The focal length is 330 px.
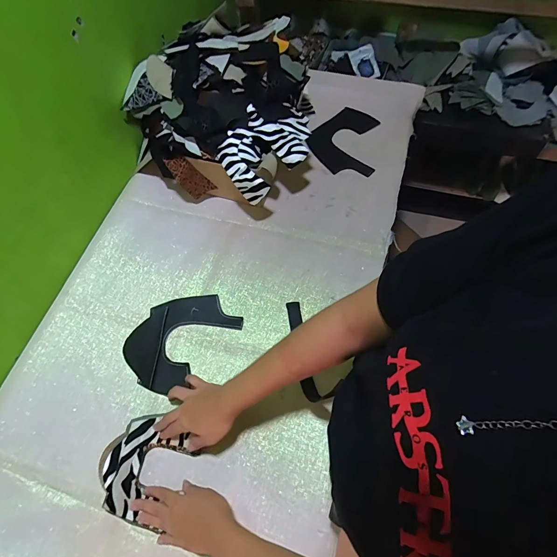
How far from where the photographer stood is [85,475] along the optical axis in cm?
52.4

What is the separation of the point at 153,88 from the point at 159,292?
390mm

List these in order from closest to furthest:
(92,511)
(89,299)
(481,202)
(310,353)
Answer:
(310,353)
(92,511)
(89,299)
(481,202)

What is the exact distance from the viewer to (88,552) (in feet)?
1.564

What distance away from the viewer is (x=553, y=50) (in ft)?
3.142

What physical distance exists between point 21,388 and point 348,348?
0.578m

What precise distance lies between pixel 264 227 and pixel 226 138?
188 mm

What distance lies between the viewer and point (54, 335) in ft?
2.022

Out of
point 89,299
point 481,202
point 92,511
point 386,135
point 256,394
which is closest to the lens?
point 256,394

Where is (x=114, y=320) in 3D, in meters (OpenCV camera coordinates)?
(-0.309, 0.079, 0.628)

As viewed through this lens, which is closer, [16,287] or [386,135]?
[16,287]

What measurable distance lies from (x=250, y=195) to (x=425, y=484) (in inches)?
21.19

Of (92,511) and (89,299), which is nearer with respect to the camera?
(92,511)

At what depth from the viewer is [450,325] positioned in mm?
215

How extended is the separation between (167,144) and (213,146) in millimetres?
87

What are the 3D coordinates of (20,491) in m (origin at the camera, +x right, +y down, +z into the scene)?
(-0.397, 0.328, 0.515)

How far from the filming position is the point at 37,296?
0.605 m

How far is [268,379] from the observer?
0.421 metres

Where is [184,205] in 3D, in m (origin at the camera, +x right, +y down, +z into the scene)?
(-0.208, -0.162, 0.736)

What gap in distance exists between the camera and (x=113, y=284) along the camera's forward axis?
0.659 metres

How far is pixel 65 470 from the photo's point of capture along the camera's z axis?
0.528 meters

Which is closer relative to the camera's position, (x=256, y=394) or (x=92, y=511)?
(x=256, y=394)

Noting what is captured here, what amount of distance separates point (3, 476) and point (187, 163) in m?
0.605
